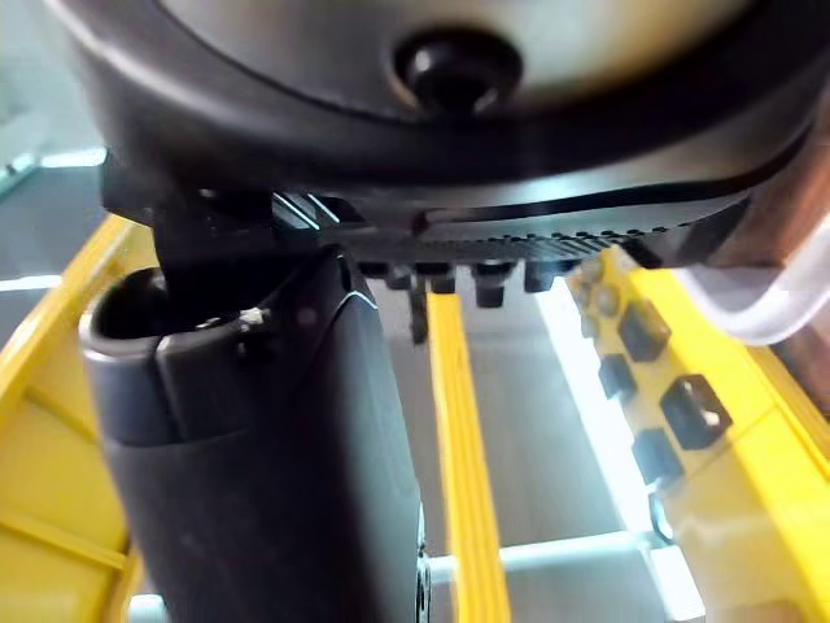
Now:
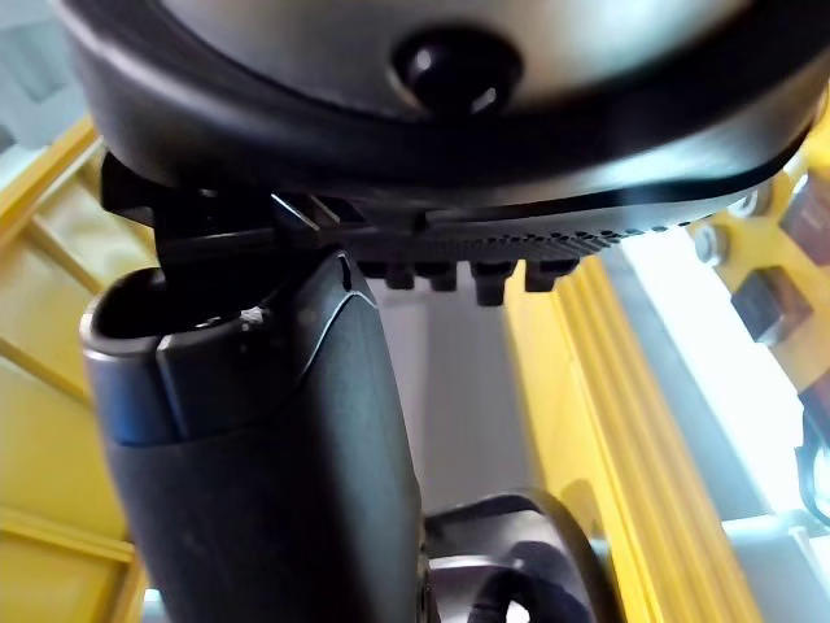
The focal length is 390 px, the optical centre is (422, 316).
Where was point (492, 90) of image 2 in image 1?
on the gripper
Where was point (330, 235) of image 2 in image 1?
on the gripper
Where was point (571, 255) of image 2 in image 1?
on the gripper
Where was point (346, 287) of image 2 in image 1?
on the gripper
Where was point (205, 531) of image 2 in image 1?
on the gripper
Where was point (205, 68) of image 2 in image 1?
on the gripper
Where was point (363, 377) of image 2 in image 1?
on the gripper
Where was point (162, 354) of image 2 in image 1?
on the gripper
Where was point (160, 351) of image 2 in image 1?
on the gripper
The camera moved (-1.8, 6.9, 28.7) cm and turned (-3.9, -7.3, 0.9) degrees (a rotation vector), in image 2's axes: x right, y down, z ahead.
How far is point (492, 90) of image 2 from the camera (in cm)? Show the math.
In image 1: it moves with the camera, so can't triangulate
Estimated depth ≈ 4.6 cm
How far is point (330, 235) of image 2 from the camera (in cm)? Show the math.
In image 1: it moves with the camera, so can't triangulate
Estimated depth ≈ 7.0 cm
